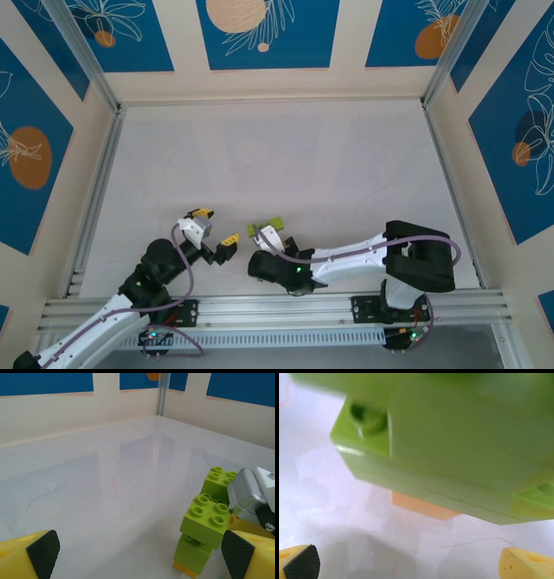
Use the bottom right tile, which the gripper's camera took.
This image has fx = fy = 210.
Which is nearer in depth, the spot at column 281, row 452 or the spot at column 462, row 405?

the spot at column 462, row 405

What's the z-distance of the spot at column 318, row 482 from the camera? Round it.

12cm

what depth is the spot at column 341, row 519 at
Round it.

12cm

what is distance between the spot at column 307, row 506 and the spot at column 522, row 546
Round it.

13cm

What's the depth of the spot at column 522, row 546 in this frame? Round it.

13cm

Estimate how far from the lens the spot at column 307, row 506 is. Round it.

12cm

